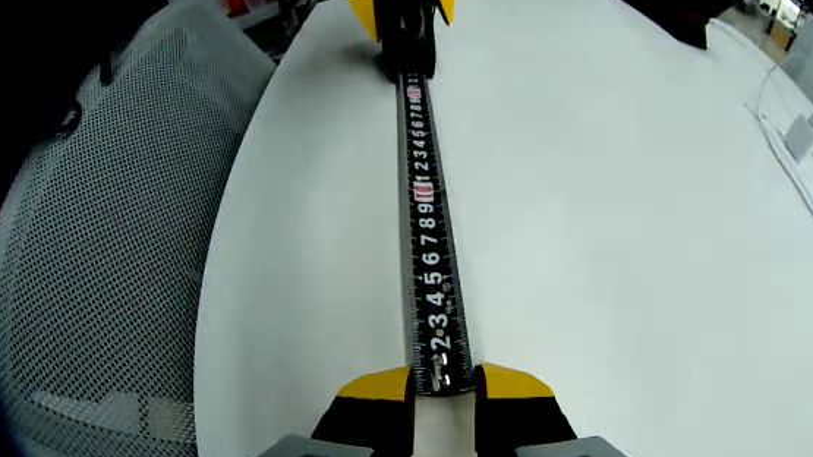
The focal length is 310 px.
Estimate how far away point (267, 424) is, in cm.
11.1
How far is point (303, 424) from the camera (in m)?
0.113
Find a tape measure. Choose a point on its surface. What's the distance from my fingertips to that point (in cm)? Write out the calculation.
Where the fingertips would meet: pixel (454, 354), depth: about 12.5 cm
Tape measure: pixel (444, 368), depth: about 11.6 cm
Forward = object depth - fingertip depth = 11.6 - 12.5 = -0.9 cm
Right of the fingertips: about -0.4 cm
Down from the fingertips: about 0.2 cm
Straight-line distance = sqrt(forward^2 + right^2 + down^2) = sqrt((-0.9)^2 + (-0.4)^2 + 0.2^2) = 1.0 cm
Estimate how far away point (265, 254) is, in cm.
16.5
